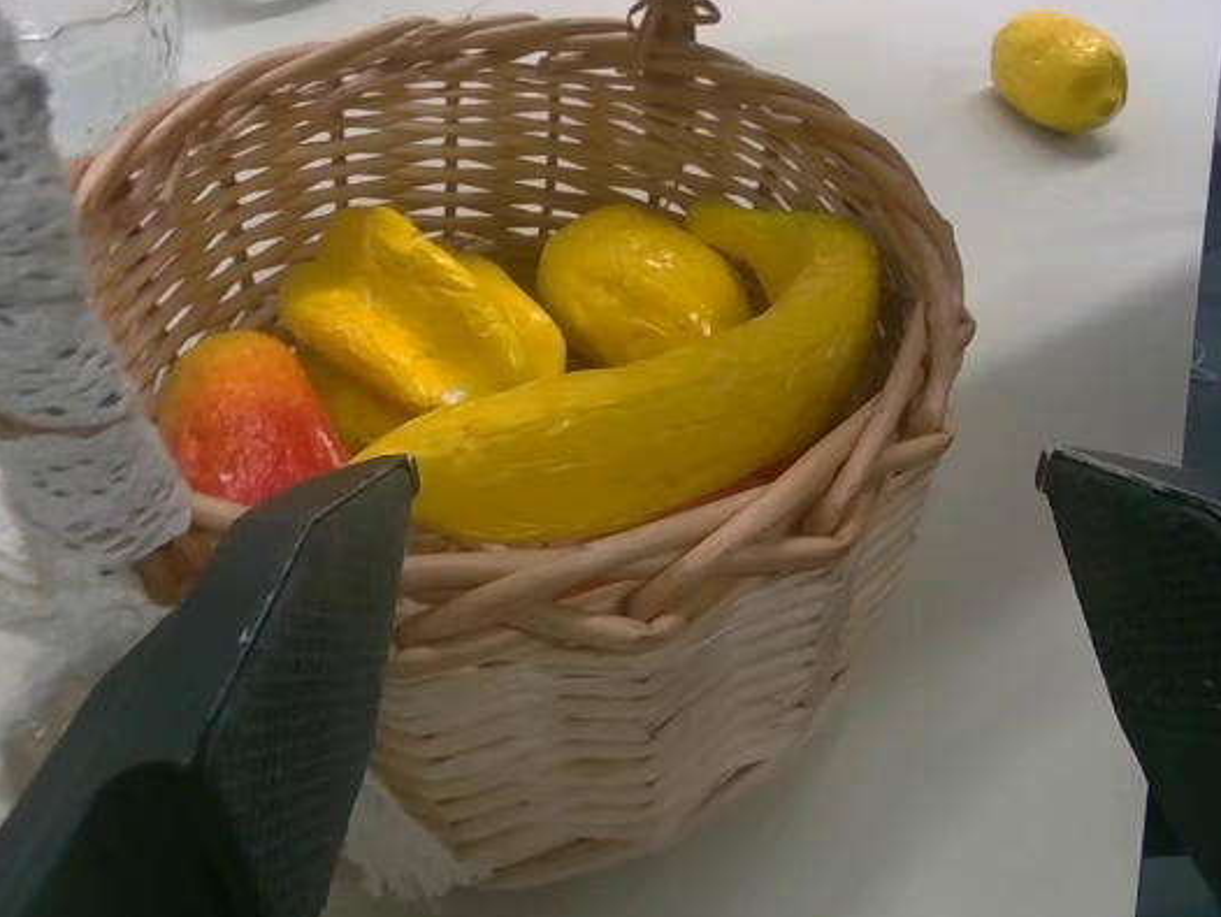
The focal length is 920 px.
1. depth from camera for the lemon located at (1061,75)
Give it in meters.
about 0.419 meters
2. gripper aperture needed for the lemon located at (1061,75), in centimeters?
about 6.0 centimeters
